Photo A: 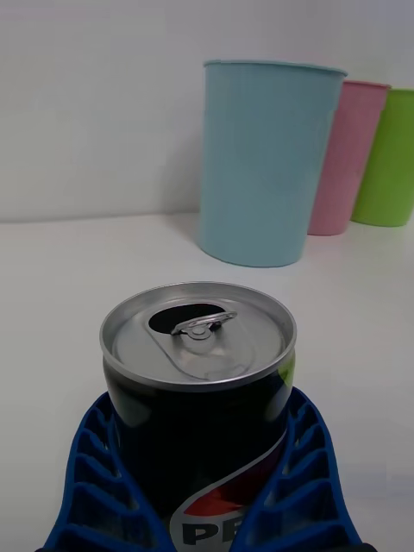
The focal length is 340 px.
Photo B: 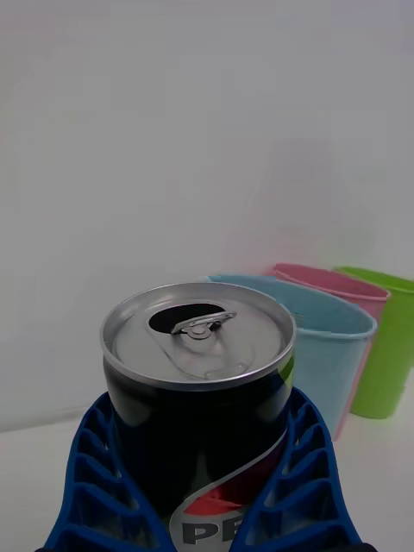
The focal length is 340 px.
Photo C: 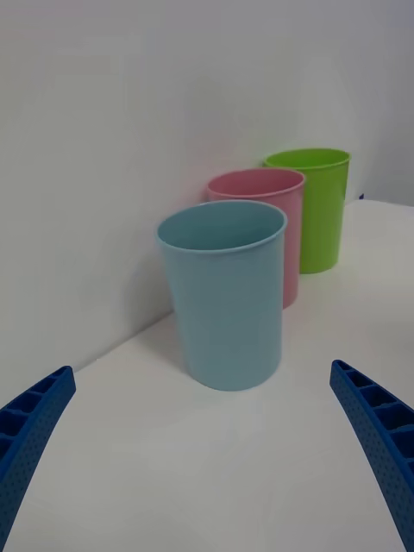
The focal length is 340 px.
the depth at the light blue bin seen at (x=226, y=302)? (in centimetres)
39.5 cm

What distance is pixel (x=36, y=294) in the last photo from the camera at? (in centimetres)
47.3 cm

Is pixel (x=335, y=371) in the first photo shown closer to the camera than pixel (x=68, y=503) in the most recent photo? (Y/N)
Y

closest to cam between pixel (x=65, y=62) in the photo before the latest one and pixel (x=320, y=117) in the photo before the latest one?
Pixel (x=65, y=62) in the photo before the latest one

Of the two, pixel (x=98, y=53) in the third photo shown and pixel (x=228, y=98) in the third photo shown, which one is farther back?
Pixel (x=228, y=98) in the third photo shown

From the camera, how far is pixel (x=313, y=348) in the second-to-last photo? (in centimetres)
25.6 cm

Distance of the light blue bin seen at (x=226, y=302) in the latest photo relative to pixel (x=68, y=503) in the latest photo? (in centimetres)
28.6 cm

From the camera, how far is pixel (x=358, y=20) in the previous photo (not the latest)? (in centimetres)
49.1 cm

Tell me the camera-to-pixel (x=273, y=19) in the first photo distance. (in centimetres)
52.5 cm

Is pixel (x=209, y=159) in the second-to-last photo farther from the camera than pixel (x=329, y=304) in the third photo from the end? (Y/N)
Y

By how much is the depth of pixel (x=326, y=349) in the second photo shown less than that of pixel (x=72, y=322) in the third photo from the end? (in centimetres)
4.9 cm

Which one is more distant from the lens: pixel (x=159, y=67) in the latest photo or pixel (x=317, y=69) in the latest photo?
Pixel (x=317, y=69) in the latest photo

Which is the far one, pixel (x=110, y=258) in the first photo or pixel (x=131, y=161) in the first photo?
Pixel (x=131, y=161) in the first photo

